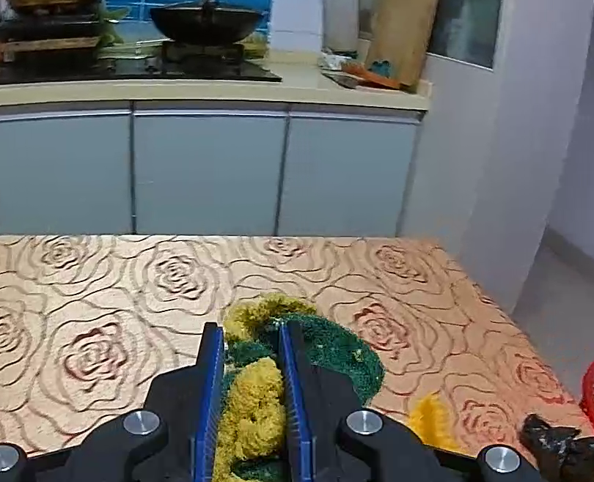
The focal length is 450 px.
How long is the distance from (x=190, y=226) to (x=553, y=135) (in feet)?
3.112

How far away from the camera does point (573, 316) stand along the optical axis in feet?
5.580

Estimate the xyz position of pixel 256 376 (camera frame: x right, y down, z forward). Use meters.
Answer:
(-0.009, 0.032, 0.103)

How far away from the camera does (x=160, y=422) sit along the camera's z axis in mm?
73

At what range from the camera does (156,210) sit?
3.419 ft

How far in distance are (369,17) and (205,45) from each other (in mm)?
592

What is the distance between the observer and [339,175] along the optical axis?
116.1 centimetres

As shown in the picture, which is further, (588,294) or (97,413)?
(588,294)

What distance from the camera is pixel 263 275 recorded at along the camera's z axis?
1.572 ft

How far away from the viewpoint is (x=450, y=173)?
3.539 feet

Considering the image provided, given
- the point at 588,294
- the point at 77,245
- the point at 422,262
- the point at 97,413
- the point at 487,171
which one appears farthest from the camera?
the point at 588,294

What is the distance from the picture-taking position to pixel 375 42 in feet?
4.142

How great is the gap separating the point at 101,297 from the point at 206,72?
79.4 cm

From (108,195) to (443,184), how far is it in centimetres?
82.2

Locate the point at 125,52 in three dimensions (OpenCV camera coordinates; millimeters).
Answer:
(-509, -572, 1210)

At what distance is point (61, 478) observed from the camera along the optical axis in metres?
0.063

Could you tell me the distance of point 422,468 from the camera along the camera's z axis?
0.065 meters

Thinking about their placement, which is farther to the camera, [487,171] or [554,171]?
[554,171]

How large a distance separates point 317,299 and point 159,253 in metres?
0.183

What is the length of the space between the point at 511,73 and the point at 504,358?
2.355ft

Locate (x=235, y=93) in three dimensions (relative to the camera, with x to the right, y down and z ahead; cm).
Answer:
(-13.4, -33.4, 97.8)

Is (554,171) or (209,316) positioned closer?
(209,316)

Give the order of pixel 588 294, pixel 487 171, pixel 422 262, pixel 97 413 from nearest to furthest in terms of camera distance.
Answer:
1. pixel 97 413
2. pixel 422 262
3. pixel 487 171
4. pixel 588 294
